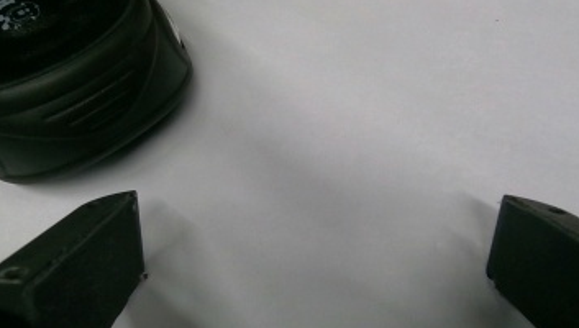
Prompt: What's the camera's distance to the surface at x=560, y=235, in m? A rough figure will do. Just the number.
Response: 0.07

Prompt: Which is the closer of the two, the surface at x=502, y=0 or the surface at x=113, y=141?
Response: surface at x=113, y=141

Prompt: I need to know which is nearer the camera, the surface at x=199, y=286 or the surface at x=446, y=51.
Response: surface at x=199, y=286

